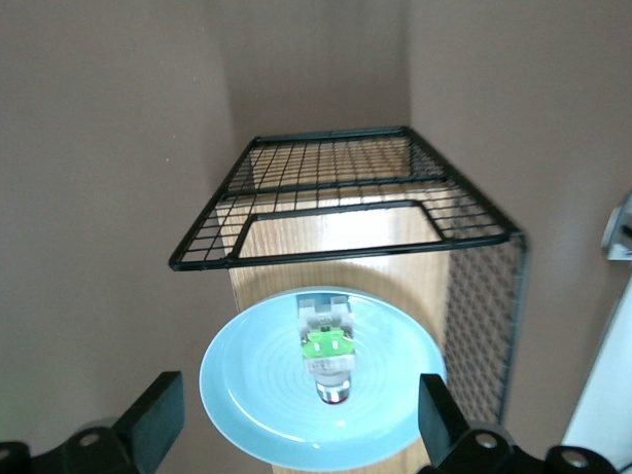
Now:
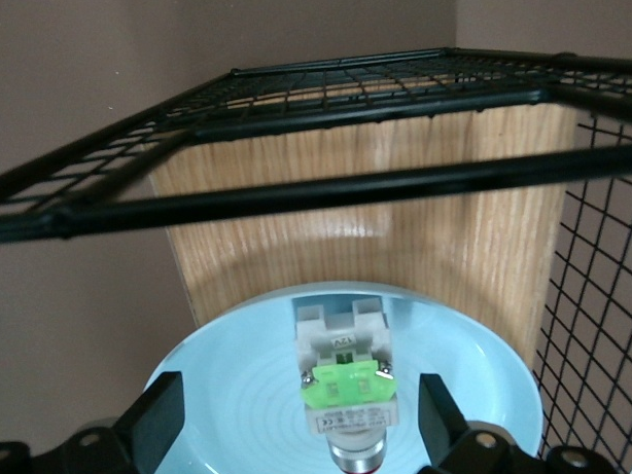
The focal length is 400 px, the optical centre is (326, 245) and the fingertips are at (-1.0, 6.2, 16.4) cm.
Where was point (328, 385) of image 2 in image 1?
[315, 344]
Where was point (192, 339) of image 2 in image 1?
[236, 320]
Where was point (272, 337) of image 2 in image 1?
[283, 319]
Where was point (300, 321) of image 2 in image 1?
[300, 307]
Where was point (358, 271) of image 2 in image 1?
[335, 280]
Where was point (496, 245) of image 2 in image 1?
[415, 267]
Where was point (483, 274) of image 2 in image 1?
[408, 283]
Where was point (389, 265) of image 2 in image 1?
[353, 277]
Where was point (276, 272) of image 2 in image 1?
[287, 280]
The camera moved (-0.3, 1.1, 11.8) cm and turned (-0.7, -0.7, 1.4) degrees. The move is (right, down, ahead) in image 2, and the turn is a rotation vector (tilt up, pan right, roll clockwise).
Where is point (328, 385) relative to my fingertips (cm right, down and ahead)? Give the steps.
In image 1: (315, 344)
Lens distortion: small
Corrected for the turn = (315, 344) rotated by (0.7, 0.7, -1.4) degrees = (322, 339)
Parallax in y = 339 - 385 = -46 px
Pixels from centre = 339 - 245 = 94 px
Depth = (focal length × move down - pixels from centre × move ahead) / parallax = (400 × 1.1 - 94 × 11.8) / (-46) = (440 - 1109.2) / (-46) = -669.2 / (-46) = 14.5 cm
Right of the camera = (x - centre x) × depth / focal length = (328 - 326) × 14.5 / 400 = 0.1 cm
Down from the camera = (y - centre y) × depth / focal length = (385 - 245) × 14.5 / 400 = 5.1 cm
Offset = (right, down, depth) - fingertips = (0.1, 5.1, 14.5) - (-1.0, 6.2, 16.4) = (1.1, -1.1, -1.9) cm
Between the fingers? maybe
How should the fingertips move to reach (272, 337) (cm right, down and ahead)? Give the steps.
In image 1: (283, 319)
Lens distortion: small
Corrected for the turn = (283, 319) rotated by (0.7, 0.7, -1.4) degrees = (290, 315)
Parallax in y = 315 - 337 = -22 px
Pixels from centre = 315 - 245 = 70 px
Depth = (focal length × move down - pixels from centre × move ahead) / parallax = (400 × 1.1 - 70 × 11.8) / (-22) = (440 - 826) / (-22) = -386 / (-22) = 17.5 cm
Right of the camera = (x - centre x) × depth / focal length = (272 - 326) × 17.5 / 400 = -2.4 cm
Down from the camera = (y - centre y) × depth / focal length = (337 - 245) × 17.5 / 400 = 4.0 cm
Offset = (right, down, depth) - fingertips = (-2.4, 4.0, 17.5) - (-1.0, 6.2, 16.4) = (-1.4, -2.2, 1.1) cm
Between the fingers? no
